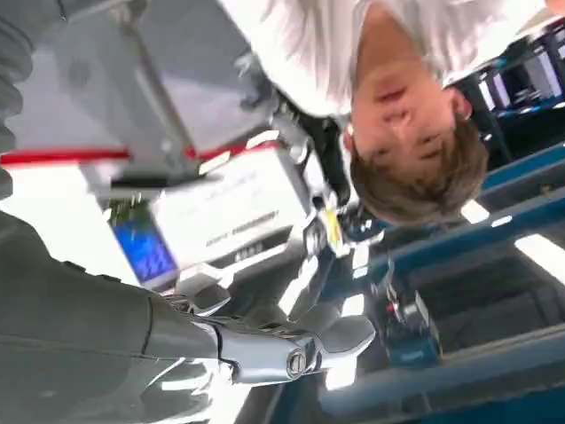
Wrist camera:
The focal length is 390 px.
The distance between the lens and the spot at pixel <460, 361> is 212 cm.
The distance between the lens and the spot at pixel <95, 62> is 127 cm.
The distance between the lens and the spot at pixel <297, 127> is 183 cm.
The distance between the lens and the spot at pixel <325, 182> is 187 cm.
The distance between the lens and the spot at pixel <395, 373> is 219 cm.
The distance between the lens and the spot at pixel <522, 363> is 207 cm.
